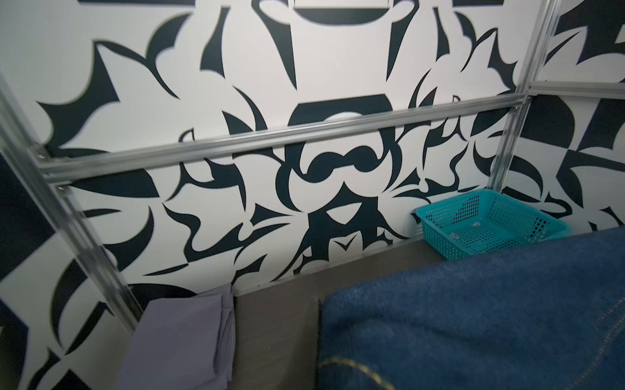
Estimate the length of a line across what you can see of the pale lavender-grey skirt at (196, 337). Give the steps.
Real size ≈ 21.3 cm
Opposite edges: (132, 337), (235, 337)
Apparent size = 235 - 132 = 103 px
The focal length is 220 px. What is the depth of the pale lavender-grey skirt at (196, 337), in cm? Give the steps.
Depth = focal length × real size / apparent size = 220 × 21.3 / 103 = 45.5 cm
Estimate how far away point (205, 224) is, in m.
0.55
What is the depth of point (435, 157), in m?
0.71
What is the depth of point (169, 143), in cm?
45.5
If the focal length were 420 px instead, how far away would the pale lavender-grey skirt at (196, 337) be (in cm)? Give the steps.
Depth = focal length × real size / apparent size = 420 × 21.3 / 103 = 86.9 cm
